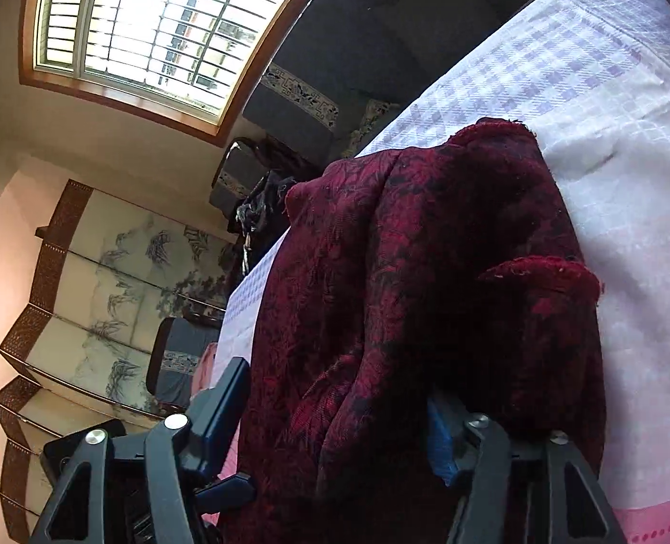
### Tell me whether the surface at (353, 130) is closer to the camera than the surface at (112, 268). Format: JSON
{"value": true}

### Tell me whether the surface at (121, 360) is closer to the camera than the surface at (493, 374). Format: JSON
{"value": false}

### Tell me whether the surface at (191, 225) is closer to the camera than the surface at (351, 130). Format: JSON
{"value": false}

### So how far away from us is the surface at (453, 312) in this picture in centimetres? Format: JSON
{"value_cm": 9.6}

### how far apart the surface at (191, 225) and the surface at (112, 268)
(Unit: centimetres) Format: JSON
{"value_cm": 67.0}

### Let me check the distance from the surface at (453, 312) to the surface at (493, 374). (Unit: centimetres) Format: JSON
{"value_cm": 2.9}

